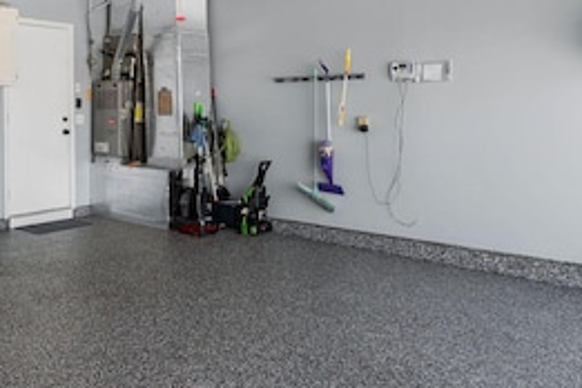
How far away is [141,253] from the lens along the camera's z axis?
5718mm

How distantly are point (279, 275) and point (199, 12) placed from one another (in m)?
3.30

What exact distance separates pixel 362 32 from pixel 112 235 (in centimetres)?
319

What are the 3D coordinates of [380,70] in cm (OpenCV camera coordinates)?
(76, -117, 616)

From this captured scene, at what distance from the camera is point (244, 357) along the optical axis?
3.53 meters

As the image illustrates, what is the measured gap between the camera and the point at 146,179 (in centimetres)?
703

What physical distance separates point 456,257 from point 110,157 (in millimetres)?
3775

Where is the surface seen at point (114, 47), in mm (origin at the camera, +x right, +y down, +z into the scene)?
(-2083, -1736, 7105)

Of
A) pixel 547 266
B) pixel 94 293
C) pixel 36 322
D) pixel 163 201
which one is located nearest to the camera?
pixel 36 322

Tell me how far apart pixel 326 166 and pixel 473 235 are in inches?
55.0

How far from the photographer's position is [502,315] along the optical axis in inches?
183

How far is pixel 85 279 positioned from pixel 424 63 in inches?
137

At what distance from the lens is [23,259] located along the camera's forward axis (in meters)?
5.23

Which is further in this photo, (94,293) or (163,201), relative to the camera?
(163,201)

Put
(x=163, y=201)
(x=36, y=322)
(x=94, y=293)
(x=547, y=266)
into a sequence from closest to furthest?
(x=36, y=322), (x=94, y=293), (x=547, y=266), (x=163, y=201)

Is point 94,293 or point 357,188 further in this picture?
point 357,188

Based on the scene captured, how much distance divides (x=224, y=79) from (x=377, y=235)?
237 cm

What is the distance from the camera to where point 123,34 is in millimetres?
6999

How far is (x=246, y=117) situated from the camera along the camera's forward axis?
6981 millimetres

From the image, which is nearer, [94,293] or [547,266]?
[94,293]

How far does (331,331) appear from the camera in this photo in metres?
4.07

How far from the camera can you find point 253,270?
17.5ft

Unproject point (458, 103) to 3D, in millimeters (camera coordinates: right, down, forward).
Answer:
(1338, -798, 5866)
